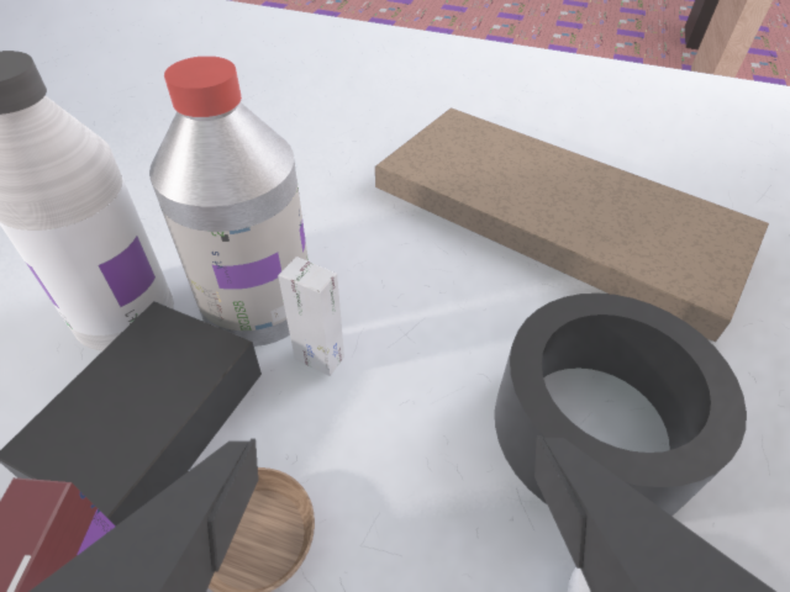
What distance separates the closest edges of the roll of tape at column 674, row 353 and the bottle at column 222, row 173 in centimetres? 12.3 centimeters
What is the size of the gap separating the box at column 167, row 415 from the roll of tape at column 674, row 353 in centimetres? 13.1 centimeters
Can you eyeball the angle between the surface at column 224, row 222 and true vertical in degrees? 0°
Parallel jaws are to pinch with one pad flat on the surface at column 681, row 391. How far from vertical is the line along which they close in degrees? 90°
